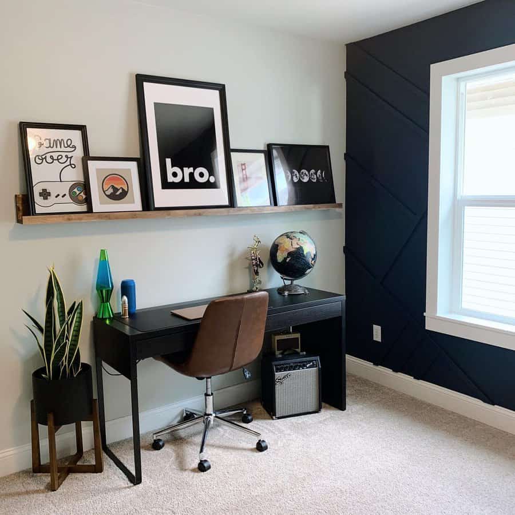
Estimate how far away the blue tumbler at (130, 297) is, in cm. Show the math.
Opposite edges: (128, 279), (129, 316)
Actual size ≈ 19.6 cm
Apparent size = √((129 − 128)² + (316 − 279)²) = 37 px
Focal length ≈ 530 px
Depth = focal length × actual size ÷ apparent size = 530 × 19.6 ÷ 37 = 280.8 cm
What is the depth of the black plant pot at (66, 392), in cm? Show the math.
Opposite edges: (81, 363), (81, 421)
Actual size ≈ 27.4 cm
Apparent size = 421 − 363 = 58 px
Depth = focal length × actual size ÷ apparent size = 530 × 27.4 ÷ 58 = 250.4 cm
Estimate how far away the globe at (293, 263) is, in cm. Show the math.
Opposite edges: (293, 230), (293, 295)
Actual size ≈ 38.8 cm
Apparent size = 295 − 230 = 65 px
Depth = focal length × actual size ÷ apparent size = 530 × 38.8 ÷ 65 = 316.4 cm
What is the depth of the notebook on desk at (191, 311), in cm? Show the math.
Opposite edges: (171, 312), (207, 306)
Actual size ≈ 19.2 cm
Apparent size = √((207 − 171)² + (312 − 306)²) = 36 px
Depth = focal length × actual size ÷ apparent size = 530 × 19.2 ÷ 36 = 282.7 cm
